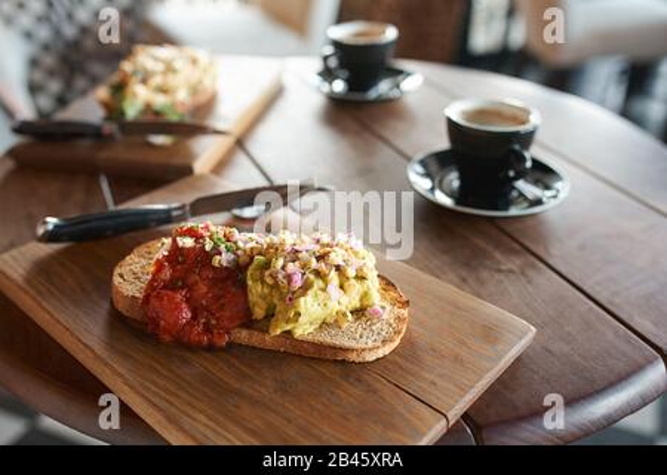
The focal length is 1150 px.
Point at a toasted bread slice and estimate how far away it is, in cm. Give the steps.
Position in the image: (313, 345)
Edge pixels: (114, 285), (399, 342)
Apparent size = √((399 − 114)² + (342 − 285)²) = 291 px
Real size ≈ 16.1 cm
Distance from the camera = focal length × real size / apparent size = 1150 × 16.1 / 291 = 63.6 cm
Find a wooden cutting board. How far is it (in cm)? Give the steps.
Position in the image: (180, 155)
Edge pixels: (20, 164), (277, 92)
Apparent size = √((277 − 20)² + (164 − 92)²) = 267 px
Real size ≈ 20.4 cm
Distance from the camera = focal length × real size / apparent size = 1150 × 20.4 / 267 = 87.9 cm
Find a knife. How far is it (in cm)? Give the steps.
Position in the image: (156, 214)
Edge pixels: (37, 235), (328, 187)
Apparent size = √((328 − 37)² + (235 − 187)²) = 295 px
Real size ≈ 19.1 cm
Distance from the camera = focal length × real size / apparent size = 1150 × 19.1 / 295 = 74.5 cm
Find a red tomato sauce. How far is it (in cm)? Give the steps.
Position in the image: (194, 296)
Edge pixels: (172, 236), (221, 346)
Apparent size = √((221 − 172)² + (346 − 236)²) = 120 px
Real size ≈ 6.8 cm
Distance from the camera = focal length × real size / apparent size = 1150 × 6.8 / 120 = 65.2 cm
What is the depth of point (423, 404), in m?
0.60
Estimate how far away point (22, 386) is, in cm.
65.9
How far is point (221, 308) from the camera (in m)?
0.64
